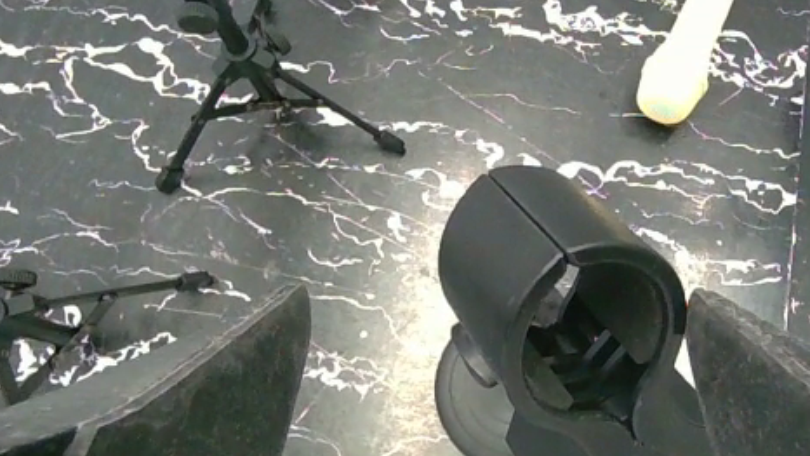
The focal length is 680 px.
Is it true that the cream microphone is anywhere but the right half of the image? no
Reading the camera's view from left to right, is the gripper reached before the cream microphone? yes
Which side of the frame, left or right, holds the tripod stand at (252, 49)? left
